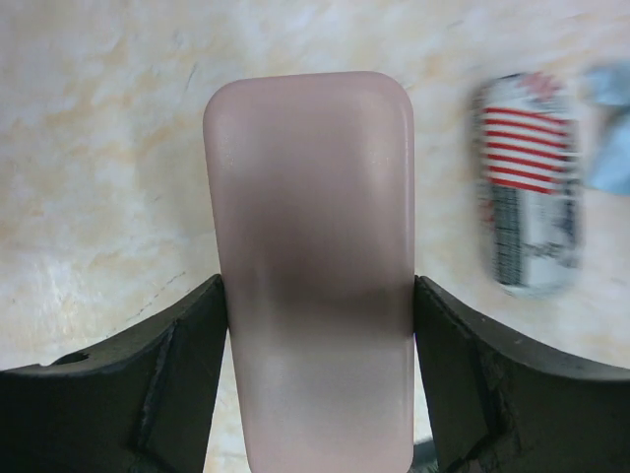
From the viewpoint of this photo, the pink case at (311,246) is 134 millimetres away.
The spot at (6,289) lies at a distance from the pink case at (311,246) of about 215 millimetres.
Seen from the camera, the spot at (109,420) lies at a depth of 64 millimetres.
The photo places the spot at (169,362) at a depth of 88 millimetres.
